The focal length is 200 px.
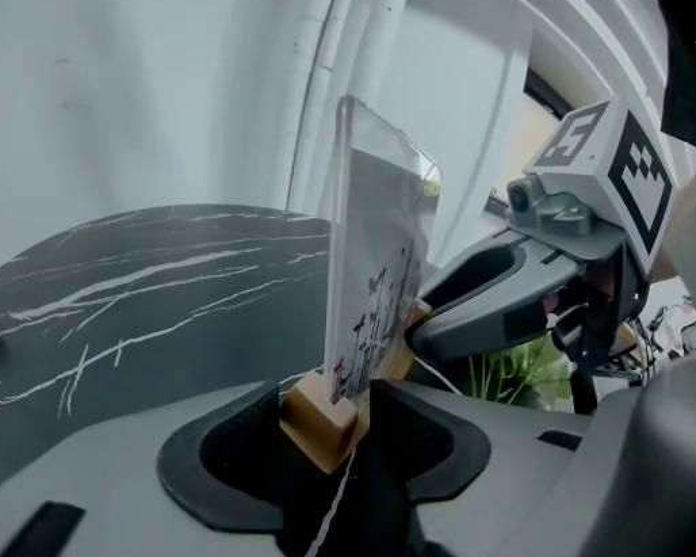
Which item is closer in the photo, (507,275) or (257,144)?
(507,275)

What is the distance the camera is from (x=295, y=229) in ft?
1.11

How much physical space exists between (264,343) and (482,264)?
170 mm

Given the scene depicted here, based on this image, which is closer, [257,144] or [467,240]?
[257,144]

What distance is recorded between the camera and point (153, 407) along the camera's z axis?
0.07 meters

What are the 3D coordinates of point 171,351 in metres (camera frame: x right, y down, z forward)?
(-0.119, 0.051, 0.104)

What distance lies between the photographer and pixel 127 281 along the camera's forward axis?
0.13m

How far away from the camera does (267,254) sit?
245 mm

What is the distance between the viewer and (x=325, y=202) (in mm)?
587

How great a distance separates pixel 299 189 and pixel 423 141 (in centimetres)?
49.6

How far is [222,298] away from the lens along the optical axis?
160mm

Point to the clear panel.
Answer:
(377, 235)

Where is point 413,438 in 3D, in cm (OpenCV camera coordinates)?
(3.0, 6.8, 7.3)

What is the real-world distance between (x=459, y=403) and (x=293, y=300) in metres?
0.15

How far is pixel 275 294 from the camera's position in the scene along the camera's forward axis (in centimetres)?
18.6

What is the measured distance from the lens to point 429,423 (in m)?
0.07

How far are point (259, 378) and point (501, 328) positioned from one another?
5.54 inches

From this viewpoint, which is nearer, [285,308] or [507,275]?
[507,275]
